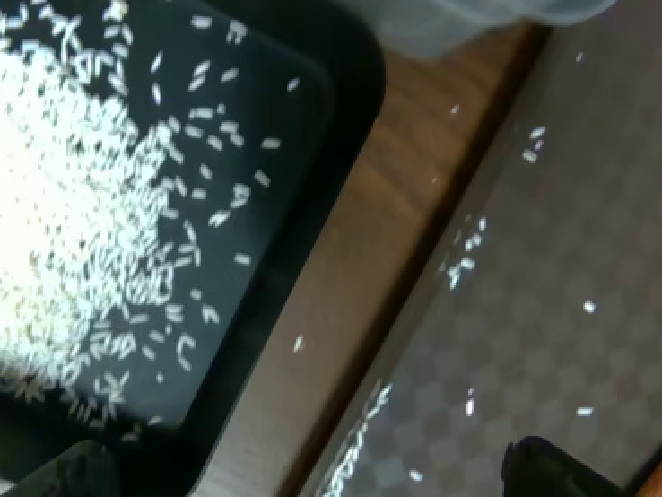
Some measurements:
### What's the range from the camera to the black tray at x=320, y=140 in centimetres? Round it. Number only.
23

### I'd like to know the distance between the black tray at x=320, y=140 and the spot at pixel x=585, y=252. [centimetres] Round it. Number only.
12

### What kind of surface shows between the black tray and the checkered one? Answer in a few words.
A brown, wood-look surface

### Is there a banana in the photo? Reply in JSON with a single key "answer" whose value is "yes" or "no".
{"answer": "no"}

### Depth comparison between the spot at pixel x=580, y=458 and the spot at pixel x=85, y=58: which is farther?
spot at pixel x=580, y=458

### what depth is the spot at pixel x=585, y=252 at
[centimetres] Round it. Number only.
25

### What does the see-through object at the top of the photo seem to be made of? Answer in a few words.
Clear plastic

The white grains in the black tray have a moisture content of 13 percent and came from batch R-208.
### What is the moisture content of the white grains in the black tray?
The moisture content of the white grains is 13 percent.

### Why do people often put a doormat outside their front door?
People use a doormat to wipe dirt and water off their shoes before going inside.

